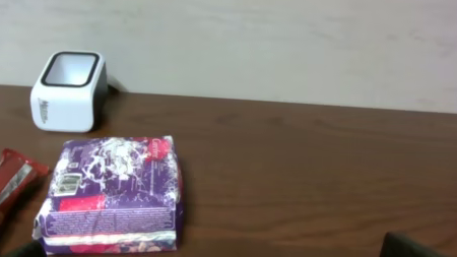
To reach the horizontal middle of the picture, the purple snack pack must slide right.
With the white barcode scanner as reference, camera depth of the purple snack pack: closer.
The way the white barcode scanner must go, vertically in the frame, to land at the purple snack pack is down.
